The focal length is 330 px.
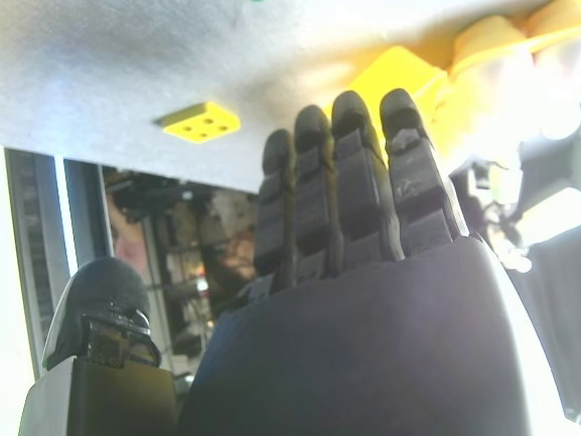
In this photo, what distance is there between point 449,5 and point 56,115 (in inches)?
9.02

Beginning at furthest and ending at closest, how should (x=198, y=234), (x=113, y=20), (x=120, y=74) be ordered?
(x=198, y=234)
(x=120, y=74)
(x=113, y=20)

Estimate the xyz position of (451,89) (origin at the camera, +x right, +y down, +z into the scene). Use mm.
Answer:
(100, -80, 204)

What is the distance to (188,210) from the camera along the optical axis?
1356 mm

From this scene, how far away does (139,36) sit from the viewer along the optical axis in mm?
154

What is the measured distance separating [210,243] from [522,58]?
131.1 centimetres

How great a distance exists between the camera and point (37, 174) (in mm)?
399

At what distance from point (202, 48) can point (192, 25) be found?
0.02 meters

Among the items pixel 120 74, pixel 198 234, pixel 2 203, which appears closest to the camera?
pixel 120 74

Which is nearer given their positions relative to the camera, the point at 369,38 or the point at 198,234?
the point at 369,38

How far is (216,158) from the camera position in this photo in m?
0.34

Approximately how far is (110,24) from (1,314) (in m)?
0.36

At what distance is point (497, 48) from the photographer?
6.80 inches

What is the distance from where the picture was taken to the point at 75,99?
19.3 cm

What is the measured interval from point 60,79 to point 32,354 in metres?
0.33

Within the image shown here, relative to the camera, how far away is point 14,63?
0.16 m

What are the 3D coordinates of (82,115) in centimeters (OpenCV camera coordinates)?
(-12.8, -6.3, 21.1)

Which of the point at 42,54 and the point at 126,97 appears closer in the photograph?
the point at 42,54

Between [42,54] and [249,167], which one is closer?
[42,54]

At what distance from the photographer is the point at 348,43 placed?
0.18m

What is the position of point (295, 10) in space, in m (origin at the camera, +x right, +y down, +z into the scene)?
(0.002, -0.095, 0.154)

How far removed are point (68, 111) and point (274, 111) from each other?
131 mm

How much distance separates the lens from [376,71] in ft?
0.63
